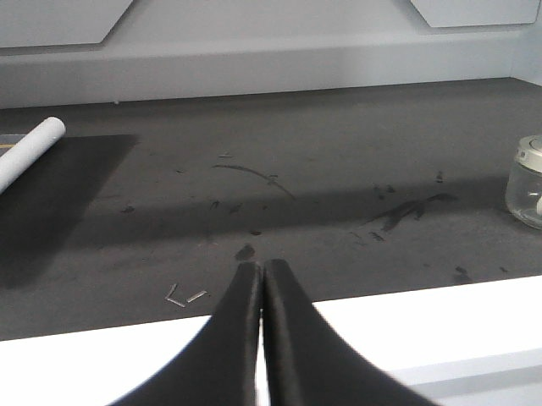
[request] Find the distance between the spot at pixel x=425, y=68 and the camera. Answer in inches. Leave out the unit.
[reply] 40.3
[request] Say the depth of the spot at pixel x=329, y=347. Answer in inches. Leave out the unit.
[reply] 2.9
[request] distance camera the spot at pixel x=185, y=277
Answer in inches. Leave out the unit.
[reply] 15.2
